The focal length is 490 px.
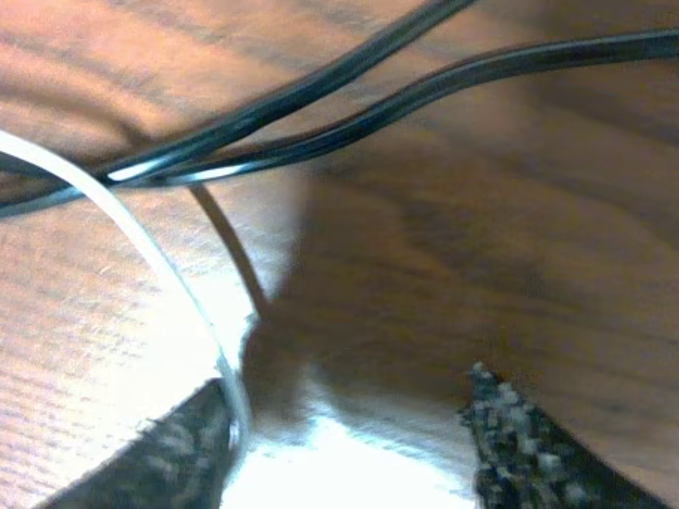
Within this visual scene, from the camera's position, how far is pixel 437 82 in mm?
83

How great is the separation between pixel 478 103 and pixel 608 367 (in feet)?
0.175

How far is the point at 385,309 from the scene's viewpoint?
9.1 cm

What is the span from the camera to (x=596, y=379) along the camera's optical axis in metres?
0.088

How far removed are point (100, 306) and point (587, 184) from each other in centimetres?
9.6

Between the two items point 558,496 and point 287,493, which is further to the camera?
point 287,493

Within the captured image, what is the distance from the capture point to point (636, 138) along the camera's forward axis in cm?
8.0

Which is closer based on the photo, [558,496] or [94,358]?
[558,496]

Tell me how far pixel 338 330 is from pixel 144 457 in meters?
0.040

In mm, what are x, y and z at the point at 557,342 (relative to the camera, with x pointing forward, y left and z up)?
(87, -40, -16)

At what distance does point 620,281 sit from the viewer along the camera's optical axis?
84 mm

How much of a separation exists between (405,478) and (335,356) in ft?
0.094

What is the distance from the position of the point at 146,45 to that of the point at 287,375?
0.068 metres

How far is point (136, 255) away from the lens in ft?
0.315

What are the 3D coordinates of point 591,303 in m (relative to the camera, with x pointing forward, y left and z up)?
(0.086, -0.045, -0.009)

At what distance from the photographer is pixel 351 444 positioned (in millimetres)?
96

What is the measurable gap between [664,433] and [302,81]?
9.2 centimetres

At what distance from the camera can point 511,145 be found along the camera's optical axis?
8.3 centimetres

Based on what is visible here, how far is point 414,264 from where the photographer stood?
0.089m

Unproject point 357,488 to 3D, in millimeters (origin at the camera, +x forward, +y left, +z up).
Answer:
(98, -4, -47)
